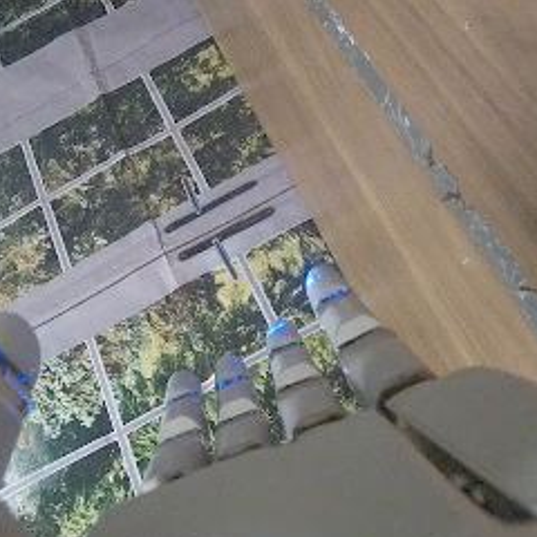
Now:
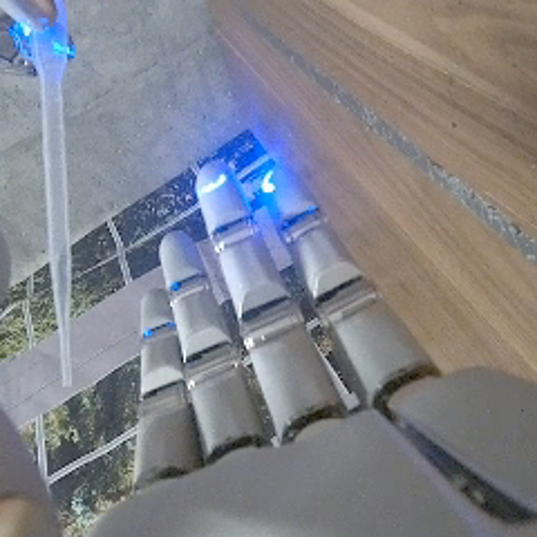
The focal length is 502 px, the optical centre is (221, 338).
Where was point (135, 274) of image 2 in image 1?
[5, 60]
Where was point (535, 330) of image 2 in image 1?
[333, 102]
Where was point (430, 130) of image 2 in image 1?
out of view
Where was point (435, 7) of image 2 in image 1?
out of view
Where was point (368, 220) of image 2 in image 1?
[231, 5]
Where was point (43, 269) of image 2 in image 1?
out of view
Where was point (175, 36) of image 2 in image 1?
out of view
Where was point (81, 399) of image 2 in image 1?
out of view
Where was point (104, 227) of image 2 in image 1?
out of view
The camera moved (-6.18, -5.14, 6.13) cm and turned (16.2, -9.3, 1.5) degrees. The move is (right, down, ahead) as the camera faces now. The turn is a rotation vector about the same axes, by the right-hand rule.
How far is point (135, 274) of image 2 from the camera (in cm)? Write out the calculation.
In image 1: (5, 60)
Lens distortion: small, but non-square pixels can throw off triangulation
Depth by eye ≈ 87.2 cm
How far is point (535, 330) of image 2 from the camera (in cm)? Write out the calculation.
In image 1: (333, 102)
Lens distortion: small, but non-square pixels can throw off triangulation
Depth by eye ≈ 32.8 cm
